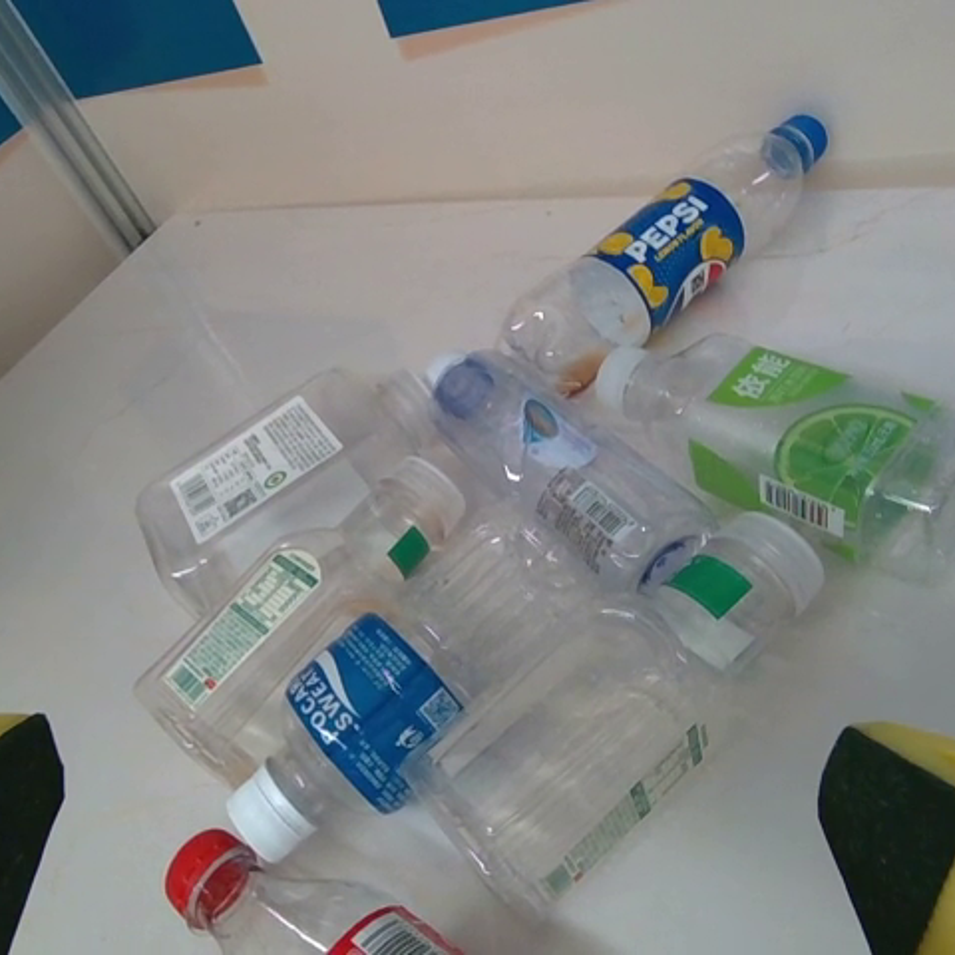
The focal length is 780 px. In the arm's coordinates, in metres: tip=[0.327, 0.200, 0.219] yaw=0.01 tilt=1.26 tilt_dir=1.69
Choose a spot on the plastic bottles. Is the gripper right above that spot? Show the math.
Plastic bottles: pixel (373, 709)
Spot straight below the gripper: below the image
Offset right in the image ~ -0.073 m
Offset up in the image ~ 0.091 m
Image right, in the arm's axes = (cos(yaw), sin(yaw)) = (cos(0.01), sin(0.01)) = (1.000, 0.010)
Image up, in the arm's axes = (-sin(yaw), cos(yaw)) = (-0.010, 1.000)
Move = offset right * image right + offset up * image up = -0.073 * (1.000, 0.010) + 0.091 * (-0.010, 1.000) = (-0.074, 0.090) m
Target = tip + move = (0.327, 0.200) + (-0.074, 0.090) = (0.253, 0.290) m
Length of the move = sqrt((-0.074)**2 + 0.090**2) = 0.117 m
Lined up (within 0.02 m)? 0.117 >= 0.02, so no
